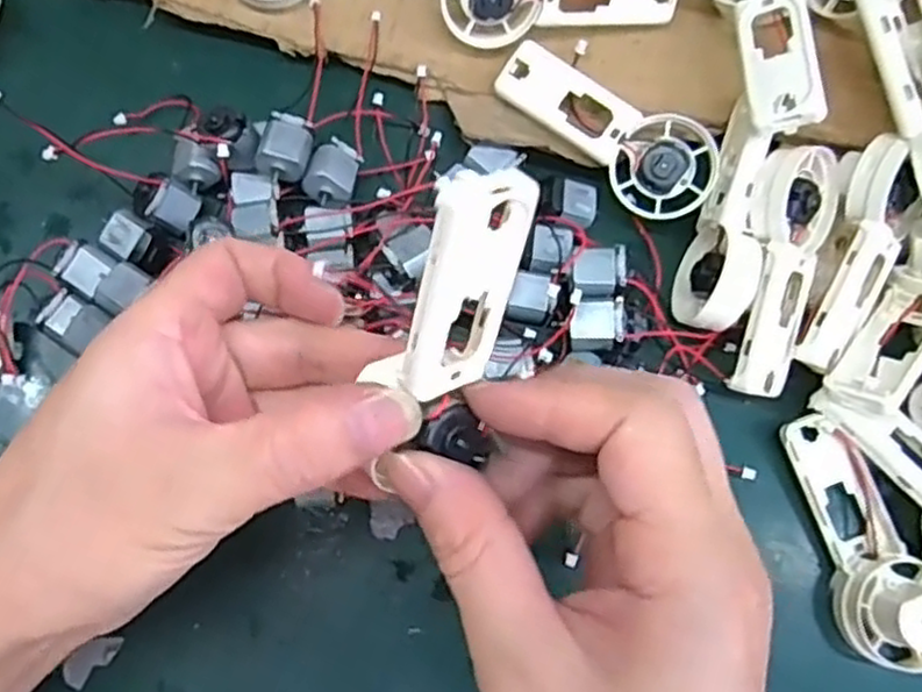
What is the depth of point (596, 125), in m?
0.311
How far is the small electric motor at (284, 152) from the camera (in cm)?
30.6
